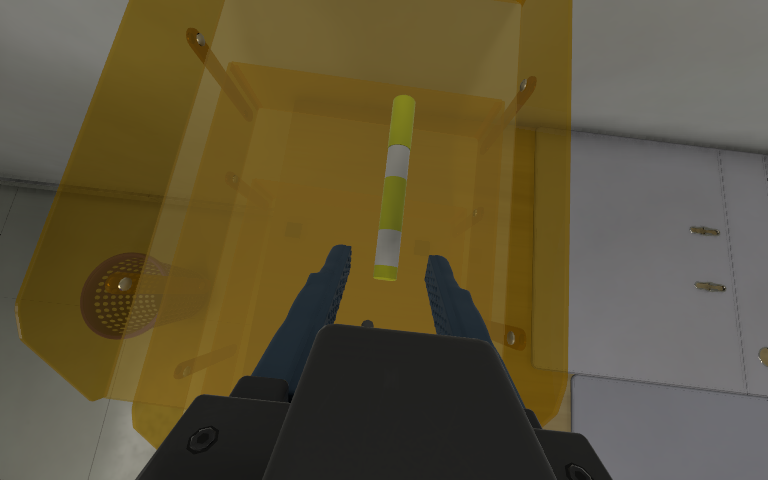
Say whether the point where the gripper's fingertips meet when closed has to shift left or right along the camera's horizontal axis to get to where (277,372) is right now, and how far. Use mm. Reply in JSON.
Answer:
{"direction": "left", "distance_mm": 32}

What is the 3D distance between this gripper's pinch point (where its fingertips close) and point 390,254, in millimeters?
17

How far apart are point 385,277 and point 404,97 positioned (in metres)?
0.13

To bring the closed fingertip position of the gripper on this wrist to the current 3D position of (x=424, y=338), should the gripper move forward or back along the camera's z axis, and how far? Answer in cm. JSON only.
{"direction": "back", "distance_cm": 12.0}

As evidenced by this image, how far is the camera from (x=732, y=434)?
1.168ft

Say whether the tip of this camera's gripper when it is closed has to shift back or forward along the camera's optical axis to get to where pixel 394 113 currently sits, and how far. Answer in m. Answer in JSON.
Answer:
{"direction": "forward", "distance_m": 0.038}

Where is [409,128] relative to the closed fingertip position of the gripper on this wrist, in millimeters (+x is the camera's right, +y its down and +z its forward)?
(16, -94, 35)

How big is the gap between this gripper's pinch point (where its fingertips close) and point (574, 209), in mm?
367

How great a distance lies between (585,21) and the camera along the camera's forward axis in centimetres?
27.2

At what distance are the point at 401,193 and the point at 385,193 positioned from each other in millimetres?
11

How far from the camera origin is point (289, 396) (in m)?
0.07

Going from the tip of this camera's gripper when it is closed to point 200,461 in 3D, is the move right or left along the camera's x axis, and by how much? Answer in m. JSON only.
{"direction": "left", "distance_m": 0.033}

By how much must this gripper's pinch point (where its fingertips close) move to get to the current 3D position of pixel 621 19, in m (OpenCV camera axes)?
(0.223, -0.223, 0.098)

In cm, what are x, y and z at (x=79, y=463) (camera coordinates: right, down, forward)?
(-107.2, 78.6, 98.7)

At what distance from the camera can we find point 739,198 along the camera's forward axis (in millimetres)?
417

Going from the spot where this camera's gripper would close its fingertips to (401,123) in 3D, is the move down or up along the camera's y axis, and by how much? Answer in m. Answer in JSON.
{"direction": "up", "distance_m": 0.097}

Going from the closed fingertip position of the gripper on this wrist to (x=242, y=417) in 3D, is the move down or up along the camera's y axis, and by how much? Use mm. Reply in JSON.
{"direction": "down", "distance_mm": 20}

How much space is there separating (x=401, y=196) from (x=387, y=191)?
1.0cm

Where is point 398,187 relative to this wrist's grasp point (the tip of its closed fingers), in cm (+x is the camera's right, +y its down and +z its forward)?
(0.7, -5.0, 2.5)

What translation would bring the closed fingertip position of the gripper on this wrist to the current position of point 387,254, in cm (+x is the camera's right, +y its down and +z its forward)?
(-0.1, -0.4, 1.6)
